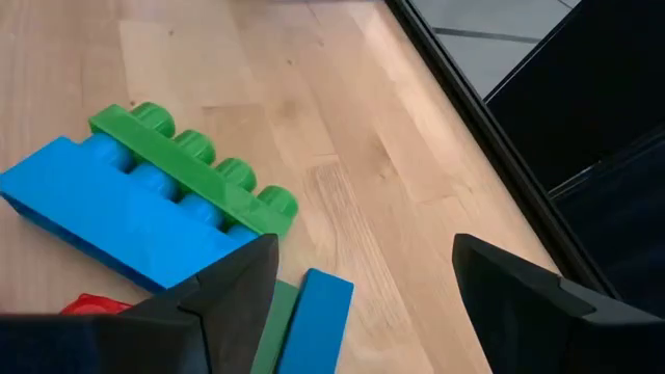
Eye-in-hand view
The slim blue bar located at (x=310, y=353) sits 10 centimeters from the gripper's fingertips.
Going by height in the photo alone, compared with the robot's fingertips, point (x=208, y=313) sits lower.
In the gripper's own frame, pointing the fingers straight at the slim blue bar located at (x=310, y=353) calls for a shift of 2 centimeters to the left and 9 centimeters down.
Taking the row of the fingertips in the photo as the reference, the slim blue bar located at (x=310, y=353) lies below it.
